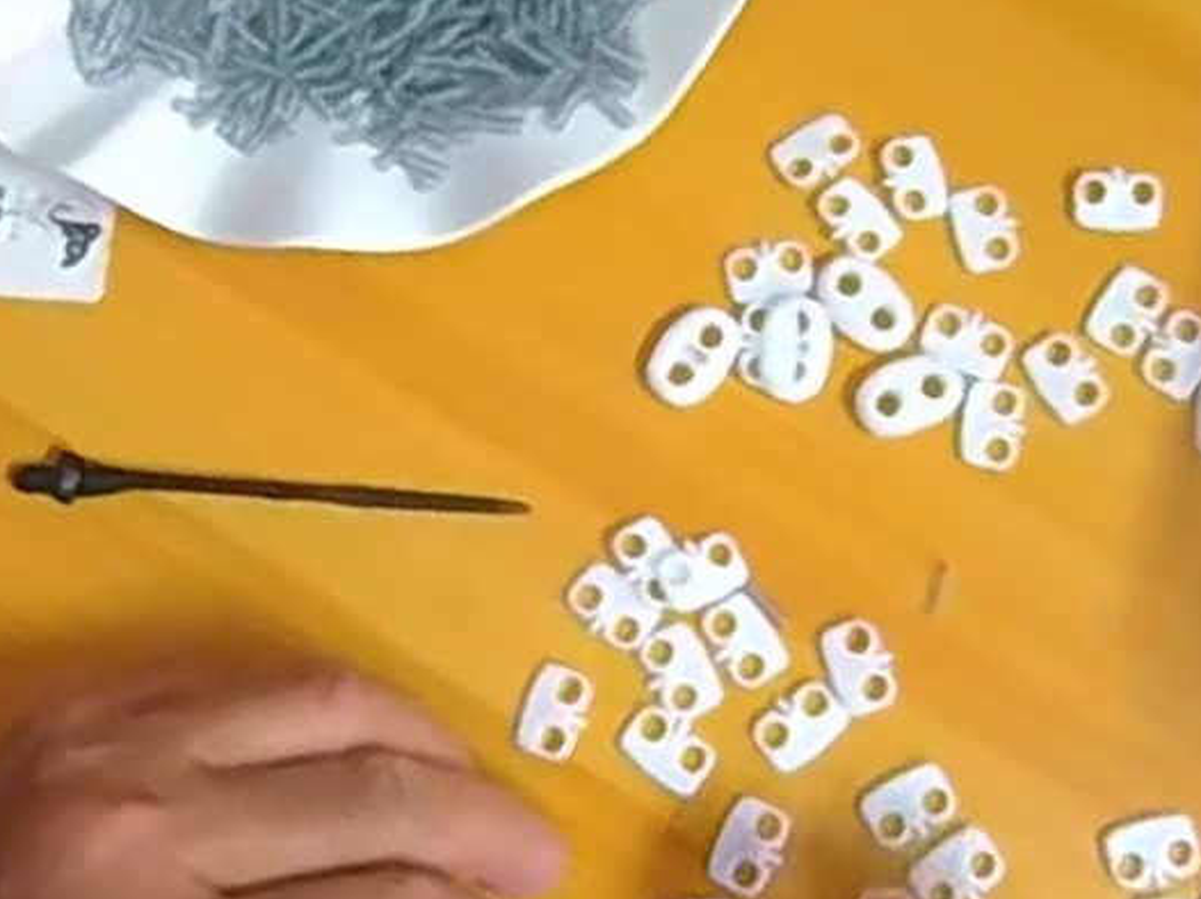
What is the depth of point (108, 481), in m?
0.34
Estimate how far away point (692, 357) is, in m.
0.35
